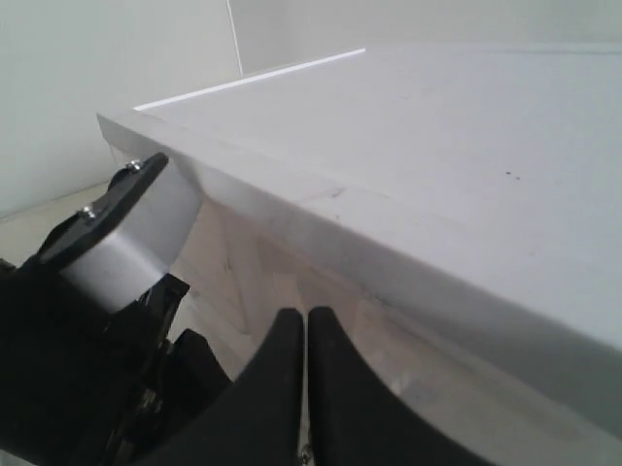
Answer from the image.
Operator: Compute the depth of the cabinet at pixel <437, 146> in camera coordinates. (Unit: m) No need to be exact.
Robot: 0.17
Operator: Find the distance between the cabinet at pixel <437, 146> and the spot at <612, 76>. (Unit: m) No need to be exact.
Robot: 0.11
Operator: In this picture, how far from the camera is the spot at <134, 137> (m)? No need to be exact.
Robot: 0.24
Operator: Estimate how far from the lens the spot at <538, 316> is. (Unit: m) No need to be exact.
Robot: 0.08
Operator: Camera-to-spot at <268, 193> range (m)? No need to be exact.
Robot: 0.15
